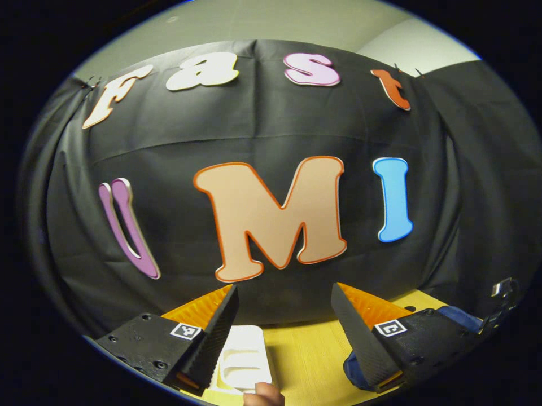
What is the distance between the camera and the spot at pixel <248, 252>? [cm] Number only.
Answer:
36.8
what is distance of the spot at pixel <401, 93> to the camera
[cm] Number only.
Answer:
44.4
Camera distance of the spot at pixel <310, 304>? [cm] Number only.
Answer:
40.4
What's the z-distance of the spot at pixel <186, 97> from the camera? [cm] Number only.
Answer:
35.2
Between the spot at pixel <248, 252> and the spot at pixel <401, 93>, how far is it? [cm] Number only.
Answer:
83.1
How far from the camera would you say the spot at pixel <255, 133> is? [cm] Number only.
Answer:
38.0
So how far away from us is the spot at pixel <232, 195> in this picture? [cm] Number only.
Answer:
35.9
